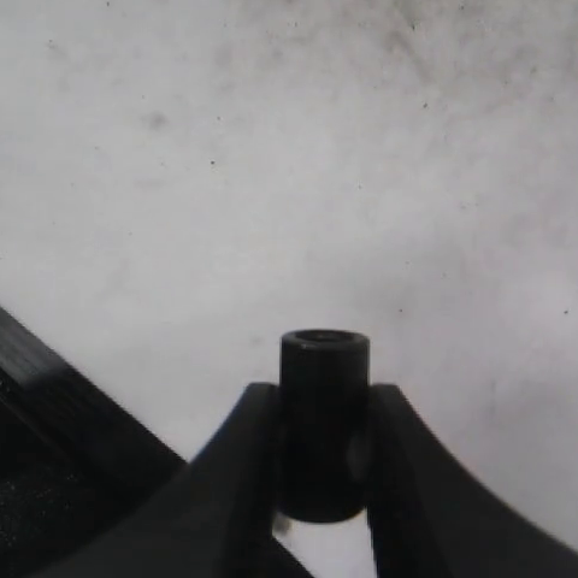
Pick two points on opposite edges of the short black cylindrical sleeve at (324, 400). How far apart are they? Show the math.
True span ≈ 3.6 cm
Edge pixels: (324, 330), (324, 523)
Apparent span = 523 − 330 = 193 px
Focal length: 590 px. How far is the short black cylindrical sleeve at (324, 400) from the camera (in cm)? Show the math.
Distance = focal length × true span / apparent span = 590 × 3.6 / 193 = 11.0 cm
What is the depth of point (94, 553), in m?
0.063
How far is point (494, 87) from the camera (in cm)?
29.6
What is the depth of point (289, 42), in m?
0.293
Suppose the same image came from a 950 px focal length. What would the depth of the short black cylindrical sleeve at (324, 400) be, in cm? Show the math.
Distance = focal length × true span / apparent span = 950 × 3.6 / 193 = 17.7 cm
